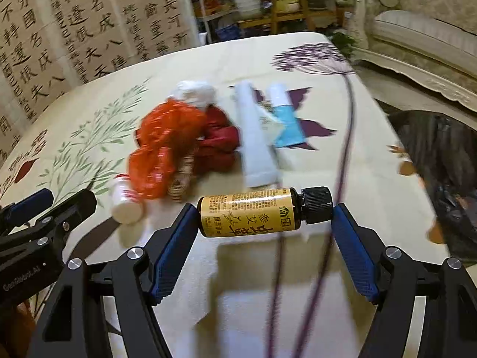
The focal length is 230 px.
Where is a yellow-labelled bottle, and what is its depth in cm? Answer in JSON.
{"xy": [257, 212], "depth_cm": 10.9}
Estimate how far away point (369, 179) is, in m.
0.151
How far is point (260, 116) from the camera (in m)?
0.180
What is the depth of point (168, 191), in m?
0.152
